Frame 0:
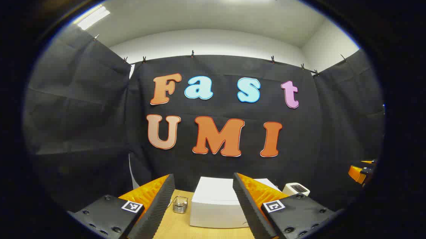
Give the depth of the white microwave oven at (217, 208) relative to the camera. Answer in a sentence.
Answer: Seen from the camera, the white microwave oven at (217, 208) lies at a depth of 33.8 cm.
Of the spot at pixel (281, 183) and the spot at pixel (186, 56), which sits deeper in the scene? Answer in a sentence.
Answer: Comparing the spot at pixel (281, 183) with the spot at pixel (186, 56), the object at greater depth is the spot at pixel (186, 56).
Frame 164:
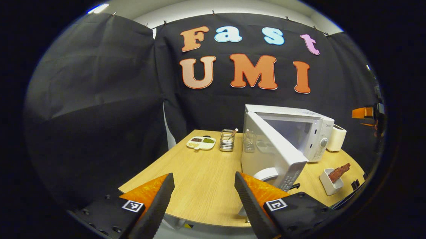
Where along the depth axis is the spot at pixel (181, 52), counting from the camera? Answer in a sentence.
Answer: The distance from the camera to the spot at pixel (181, 52) is 89.9 cm.
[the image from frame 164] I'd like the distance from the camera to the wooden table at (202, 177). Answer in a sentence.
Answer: In camera coordinates, the wooden table at (202, 177) has a depth of 40.9 cm.
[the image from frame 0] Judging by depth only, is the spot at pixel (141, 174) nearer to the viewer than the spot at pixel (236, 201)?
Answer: No
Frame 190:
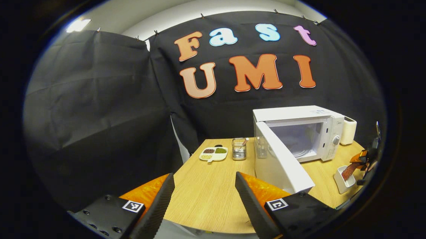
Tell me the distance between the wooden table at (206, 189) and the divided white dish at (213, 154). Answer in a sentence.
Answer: The segment joining the wooden table at (206, 189) and the divided white dish at (213, 154) has a length of 28.3 cm.
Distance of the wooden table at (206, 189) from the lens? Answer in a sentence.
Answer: Seen from the camera, the wooden table at (206, 189) lies at a depth of 40.4 cm.
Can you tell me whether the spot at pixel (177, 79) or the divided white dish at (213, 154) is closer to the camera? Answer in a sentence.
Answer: Comparing the spot at pixel (177, 79) with the divided white dish at (213, 154), the nearer to the camera is the divided white dish at (213, 154).
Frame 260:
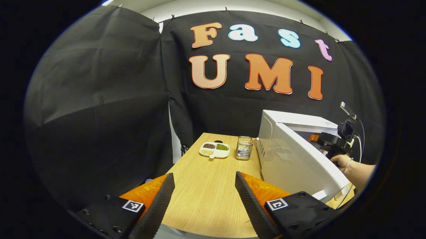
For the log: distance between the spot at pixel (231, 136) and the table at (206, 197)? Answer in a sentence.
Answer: As the crow flies, the spot at pixel (231, 136) to the table at (206, 197) is 60.3 cm.
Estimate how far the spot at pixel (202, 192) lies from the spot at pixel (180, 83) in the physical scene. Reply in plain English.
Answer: Straight-line distance, the spot at pixel (180, 83) to the spot at pixel (202, 192): 93.4 cm.
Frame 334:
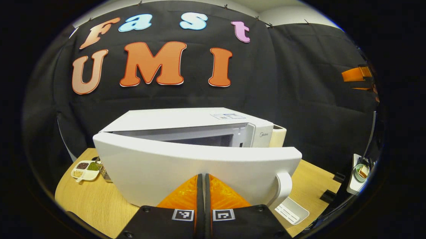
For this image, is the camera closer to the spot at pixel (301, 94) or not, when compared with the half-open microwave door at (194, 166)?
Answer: No
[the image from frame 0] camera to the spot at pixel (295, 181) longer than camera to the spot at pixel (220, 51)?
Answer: No
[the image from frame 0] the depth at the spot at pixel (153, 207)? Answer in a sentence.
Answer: The distance between the lens and the spot at pixel (153, 207) is 6.2 cm.
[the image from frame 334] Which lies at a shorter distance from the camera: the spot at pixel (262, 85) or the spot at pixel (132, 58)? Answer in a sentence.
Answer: Of the spot at pixel (262, 85) and the spot at pixel (132, 58), the camera is closer to the spot at pixel (132, 58).
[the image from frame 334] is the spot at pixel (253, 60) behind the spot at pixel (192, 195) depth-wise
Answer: Yes
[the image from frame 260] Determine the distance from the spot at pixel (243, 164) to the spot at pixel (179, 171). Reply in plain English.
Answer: Straight-line distance, the spot at pixel (243, 164) to the spot at pixel (179, 171): 29.8 cm.
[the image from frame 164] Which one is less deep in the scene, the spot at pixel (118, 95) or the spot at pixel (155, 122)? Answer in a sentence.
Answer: The nearer to the camera, of the spot at pixel (118, 95) and the spot at pixel (155, 122), is the spot at pixel (118, 95).
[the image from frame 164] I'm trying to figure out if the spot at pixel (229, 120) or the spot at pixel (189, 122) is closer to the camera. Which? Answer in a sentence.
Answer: Of the spot at pixel (229, 120) and the spot at pixel (189, 122), nearest the camera position is the spot at pixel (229, 120).
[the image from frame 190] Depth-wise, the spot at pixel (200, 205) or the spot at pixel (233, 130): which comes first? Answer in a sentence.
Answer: Between the spot at pixel (200, 205) and the spot at pixel (233, 130), the lens is nearest to the spot at pixel (200, 205).
